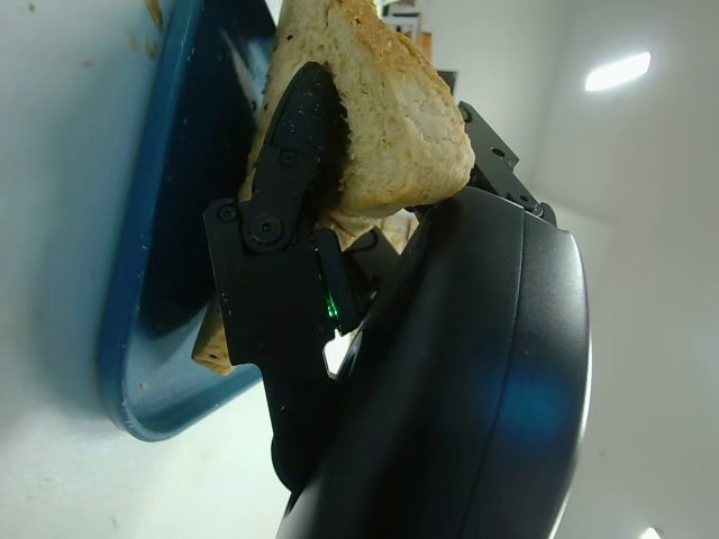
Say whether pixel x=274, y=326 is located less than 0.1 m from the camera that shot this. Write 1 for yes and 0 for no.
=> 1
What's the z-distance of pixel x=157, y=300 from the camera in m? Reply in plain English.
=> I'd estimate 0.115 m.
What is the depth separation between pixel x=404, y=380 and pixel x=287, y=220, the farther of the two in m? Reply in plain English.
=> Approximately 0.022 m.
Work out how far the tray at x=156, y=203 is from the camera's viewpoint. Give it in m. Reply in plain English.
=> 0.102 m.
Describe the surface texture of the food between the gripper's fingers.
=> It has a rough, crumbly, porous surface with a browner crust.
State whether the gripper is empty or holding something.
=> Holding something
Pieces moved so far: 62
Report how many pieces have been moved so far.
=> So far, 62 pieces have been moved.
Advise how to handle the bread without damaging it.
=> Grip it gently and evenly so that it doesn't get crushed or shed crumbs.
